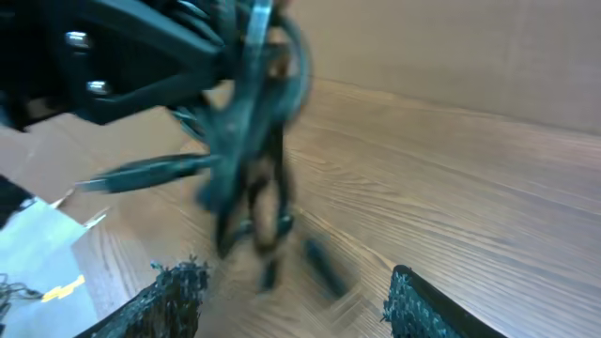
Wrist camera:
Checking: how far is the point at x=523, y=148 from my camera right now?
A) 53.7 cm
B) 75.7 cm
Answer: A
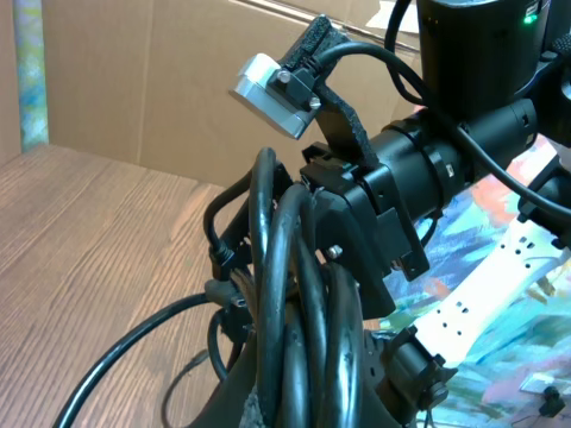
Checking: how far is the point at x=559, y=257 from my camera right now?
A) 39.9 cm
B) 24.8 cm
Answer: A
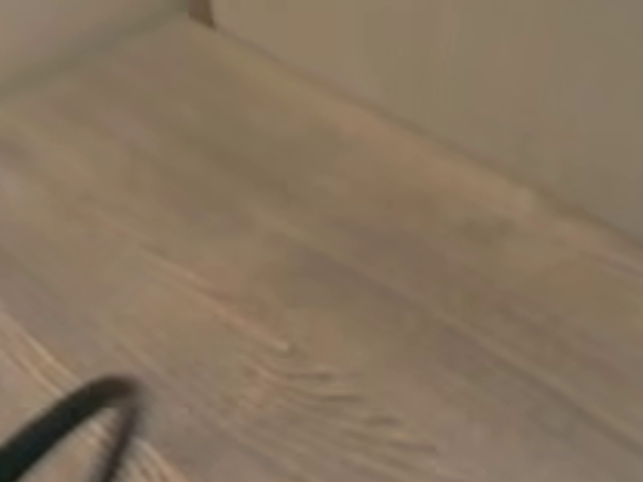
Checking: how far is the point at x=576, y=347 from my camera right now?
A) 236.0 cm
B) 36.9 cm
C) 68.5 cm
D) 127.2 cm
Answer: C
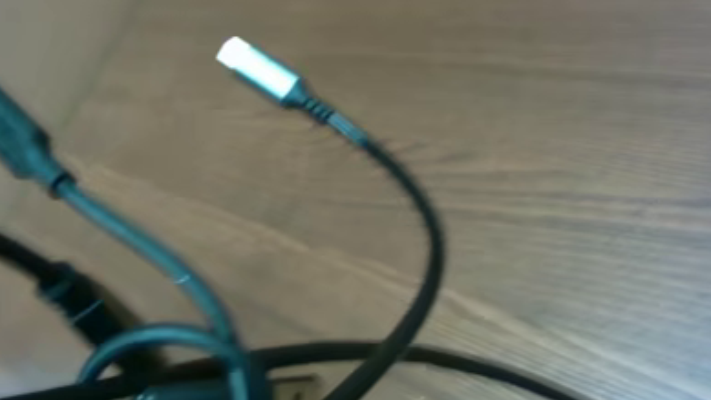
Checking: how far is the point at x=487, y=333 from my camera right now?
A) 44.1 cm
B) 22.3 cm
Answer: A
